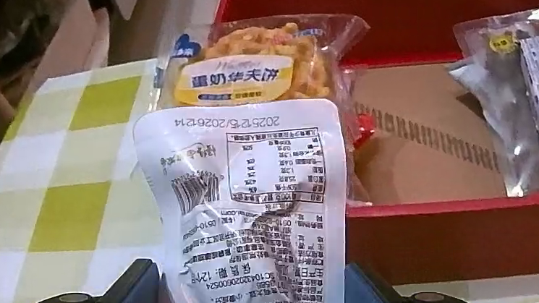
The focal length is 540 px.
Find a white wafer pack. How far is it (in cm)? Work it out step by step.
Position in the image: (246, 184)
Edge pixels: (164, 252), (344, 231)
Apparent span = √((344 - 164)² + (252 - 231)²) = 181 px
Physical span ≈ 5.3 cm
Depth = focal length · physical span / apparent span = 540 · 5.3 / 181 = 15.8 cm
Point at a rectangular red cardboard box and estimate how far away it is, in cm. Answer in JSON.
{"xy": [422, 242], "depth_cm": 23.8}
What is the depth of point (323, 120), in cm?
17.1
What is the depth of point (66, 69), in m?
0.657
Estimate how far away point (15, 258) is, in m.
0.342
